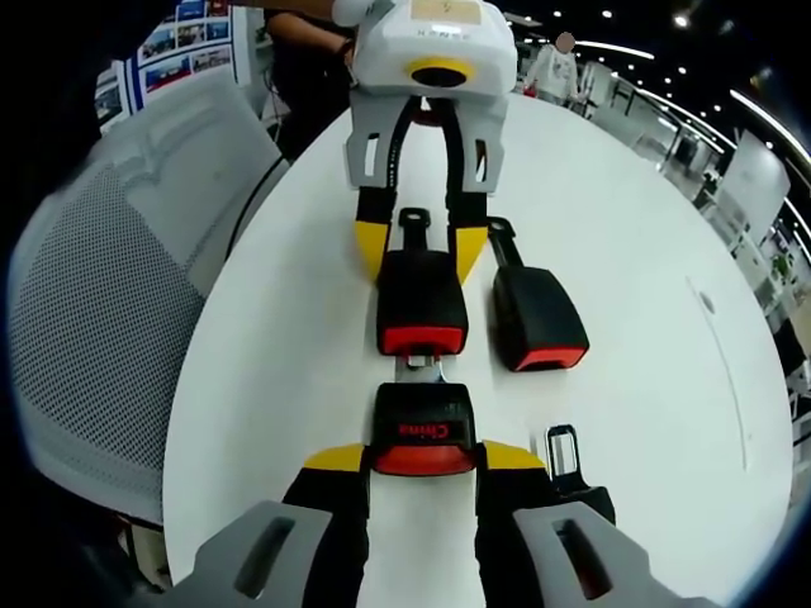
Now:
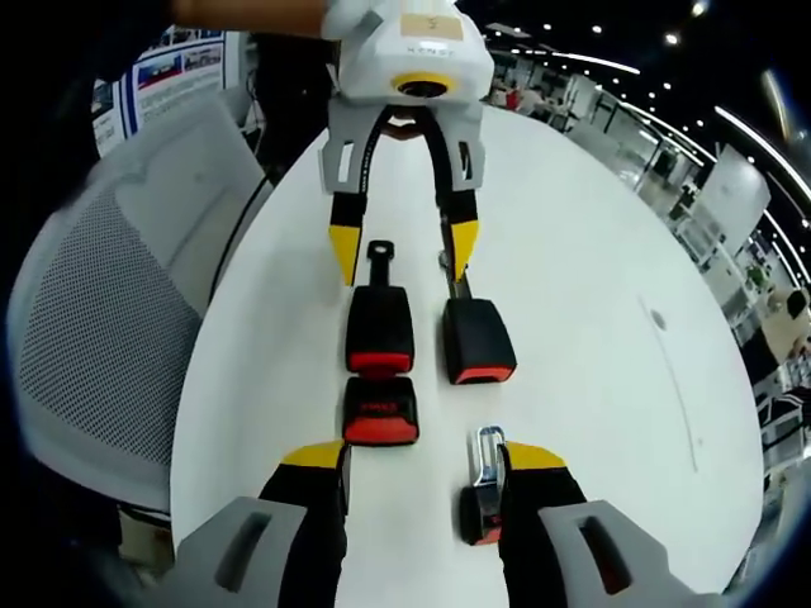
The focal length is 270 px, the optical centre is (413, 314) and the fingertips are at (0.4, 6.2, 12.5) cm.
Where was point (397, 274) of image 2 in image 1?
[435, 240]
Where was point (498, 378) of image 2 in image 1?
[566, 363]
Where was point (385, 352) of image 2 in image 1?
[429, 326]
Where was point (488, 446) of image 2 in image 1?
[558, 450]
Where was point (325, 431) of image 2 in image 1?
[350, 430]
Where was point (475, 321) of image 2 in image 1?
[535, 292]
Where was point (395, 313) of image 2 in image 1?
[440, 277]
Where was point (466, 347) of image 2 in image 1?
[529, 324]
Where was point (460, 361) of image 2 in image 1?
[523, 341]
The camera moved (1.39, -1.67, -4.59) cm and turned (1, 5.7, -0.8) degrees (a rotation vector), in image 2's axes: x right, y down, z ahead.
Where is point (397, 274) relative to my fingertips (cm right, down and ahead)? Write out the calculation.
Same point in image 1: (435, 240)
Lens distortion: small
With the camera's turn undone = (435, 240) rotated by (-1, -5.7, 0.8) degrees = (409, 245)
Parallax in y = 245 - 274 = -29 px
Pixels from centre = 245 - 314 = -69 px
Depth = (focal length * move down - pixels from centre * move ahead) / parallax = (270 * (-1.67) - (-69) * (-4.59)) / (-29) = (-450.9 - 316.71) / (-29) = -767.61 / (-29) = 26.5 cm
Right of the camera = (x - centre x) * depth / focal length = (397 - 413) * 26.5 / 270 = -1.6 cm
Down from the camera = (y - centre y) * depth / focal length = (274 - 314) * 26.5 / 270 = -3.9 cm
From the fingertips = (right, down, depth) - fingertips = (-1.6, -3.9, 26.5) - (0.4, 6.2, 12.5) = (-2.0, -10.1, 14.0) cm
Between the fingers? no
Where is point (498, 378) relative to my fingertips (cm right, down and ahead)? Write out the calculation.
Same point in image 1: (566, 363)
Lens distortion: too large to triangulate
Depth ~ 20.8 cm
Right of the camera ~ 6.9 cm
Down from the camera ~ 5.2 cm
From the fingertips = (right, down, depth) - fingertips = (6.9, 5.2, 20.8) - (0.4, 6.2, 12.5) = (6.5, -1.0, 8.3) cm
Between the fingers? no
